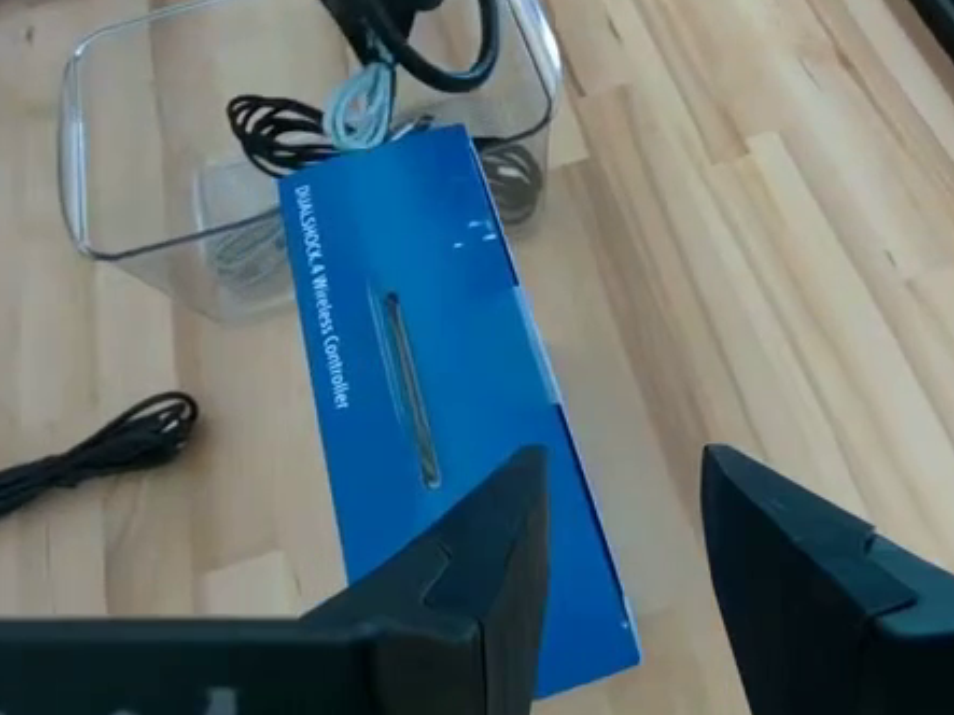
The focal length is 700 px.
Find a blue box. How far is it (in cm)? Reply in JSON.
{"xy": [436, 390], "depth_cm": 18.8}
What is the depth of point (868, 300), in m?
0.393
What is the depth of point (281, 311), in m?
0.409
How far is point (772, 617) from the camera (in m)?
0.080
